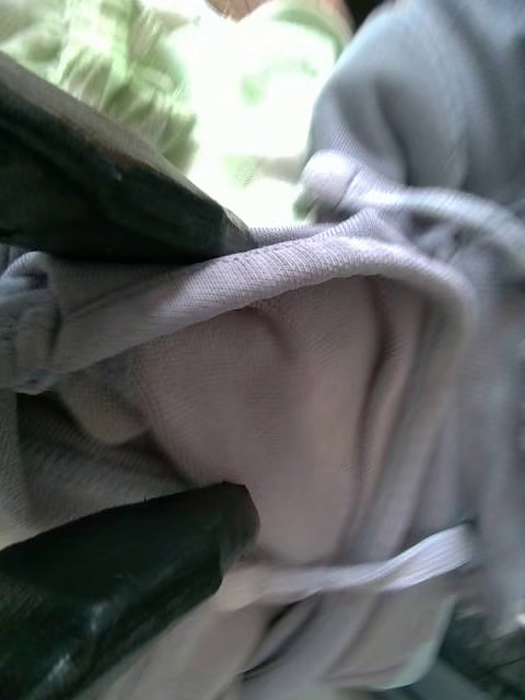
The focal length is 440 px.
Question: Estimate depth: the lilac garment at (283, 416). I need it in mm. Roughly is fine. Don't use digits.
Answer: Ninety-nine millimetres

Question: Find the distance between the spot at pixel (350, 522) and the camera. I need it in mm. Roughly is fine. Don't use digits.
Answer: One hundred twenty-one millimetres

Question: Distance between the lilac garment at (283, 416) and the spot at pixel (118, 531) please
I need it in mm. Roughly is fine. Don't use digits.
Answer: Forty millimetres

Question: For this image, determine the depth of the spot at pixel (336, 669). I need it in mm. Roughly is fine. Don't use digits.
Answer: One hundred fifty-one millimetres

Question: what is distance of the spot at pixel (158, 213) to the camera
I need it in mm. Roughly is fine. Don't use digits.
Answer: Sixty-four millimetres

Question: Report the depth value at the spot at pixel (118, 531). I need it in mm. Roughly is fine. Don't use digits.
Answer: Seventy-nine millimetres

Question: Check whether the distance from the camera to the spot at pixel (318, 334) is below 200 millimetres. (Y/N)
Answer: Y

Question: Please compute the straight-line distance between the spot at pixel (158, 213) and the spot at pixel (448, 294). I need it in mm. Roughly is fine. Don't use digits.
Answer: Fifty-nine millimetres

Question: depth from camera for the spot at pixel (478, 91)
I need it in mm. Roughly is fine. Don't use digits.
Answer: Ninety-eight millimetres

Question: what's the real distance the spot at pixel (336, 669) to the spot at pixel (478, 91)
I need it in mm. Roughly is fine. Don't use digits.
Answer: One hundred seventy-three millimetres

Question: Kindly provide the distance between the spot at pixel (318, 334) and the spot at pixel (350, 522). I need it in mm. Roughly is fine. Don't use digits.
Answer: Fifty-seven millimetres

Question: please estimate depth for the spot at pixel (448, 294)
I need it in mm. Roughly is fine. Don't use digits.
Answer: Ninety millimetres

